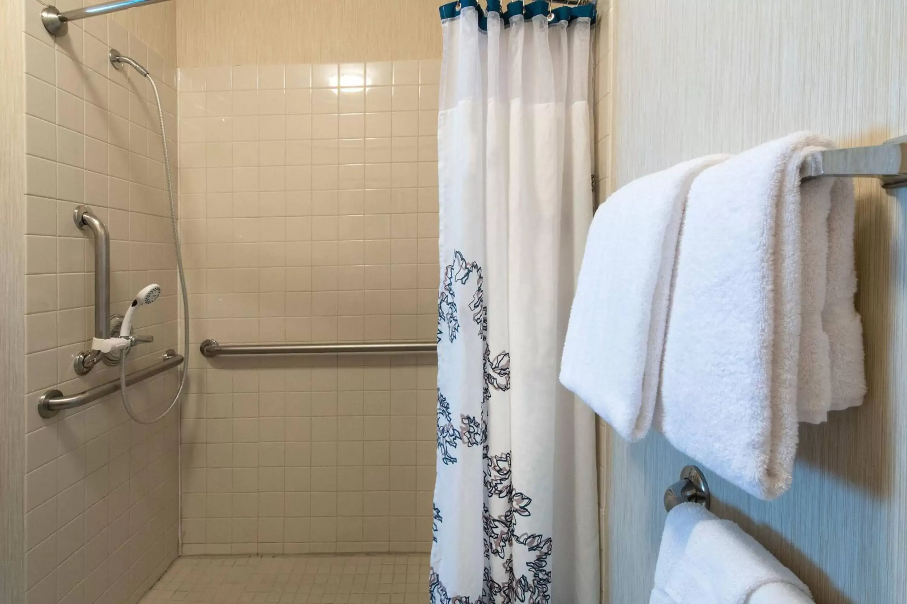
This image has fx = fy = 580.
what is distance of the curved grab bar @ (102, 391) to the camera
(Unit: feet) Format: JSON
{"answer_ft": 5.9}
Checking: how far is the spot at pixel (840, 218) from the stainless steel grab bar @ (311, 348) in feet? Format: JSON
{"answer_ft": 6.1}
In this image, which is closer: the stainless steel grab bar @ (311, 348) or the vertical grab bar @ (100, 285)? Format: JSON
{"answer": "vertical grab bar"}
Determine whether the spot at pixel (731, 440) or the spot at pixel (287, 12) is closer to the camera. Format: JSON
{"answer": "spot at pixel (731, 440)"}
What distance is the spot at pixel (840, 218) from the camera at in feet? Format: JSON
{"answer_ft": 2.5}
What's the 3D distance the vertical grab bar @ (100, 285) to the spot at pixel (287, 12) in feet? Format: JSON
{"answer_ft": 4.1}
So is the spot at pixel (417, 234) further from the camera than 15 feet, would you say? Format: JSON
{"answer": false}
Judging from the image, how far is the curved grab bar @ (102, 391) from the spot at pixel (417, 234) in feet? Format: JSON
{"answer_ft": 3.9}
